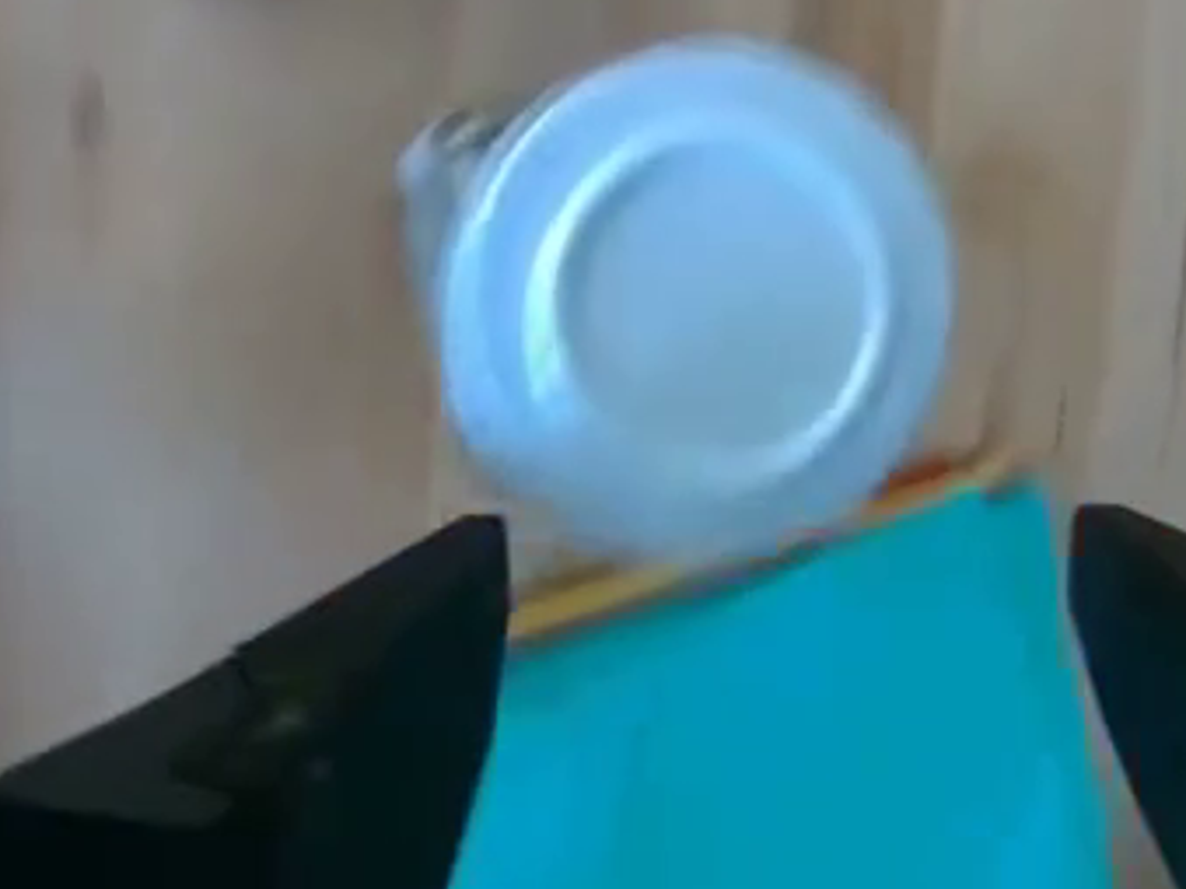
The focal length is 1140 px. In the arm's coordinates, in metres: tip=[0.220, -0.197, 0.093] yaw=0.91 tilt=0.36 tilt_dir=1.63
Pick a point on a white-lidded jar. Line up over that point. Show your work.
White-lidded jar: at (694, 302)
Spot straight below the gripper: (776, 554)
Gap right in the picture ≈ -0.012 m
Gap up in the picture ≈ 0.025 m
Picture right, in the arm's axes = (cos(yaw), sin(yaw)) = (cos(0.91), sin(0.91)) = (0.614, 0.790)
Picture up, in the arm's axes = (-sin(yaw), cos(yaw)) = (-0.790, 0.614)
Move = gap right · picture right + gap up · picture up = -0.012 · (0.614, 0.790) + 0.025 · (-0.790, 0.614) = (-0.027, 0.006) m
Target = tip + move = (0.220, -0.197) + (-0.027, 0.006) = (0.193, -0.191) m
Distance to move = √((-0.027)² + 0.006²) = 0.028 m
Lined up already (within 0.02 m)? 0.028 ≥ 0.02, so no
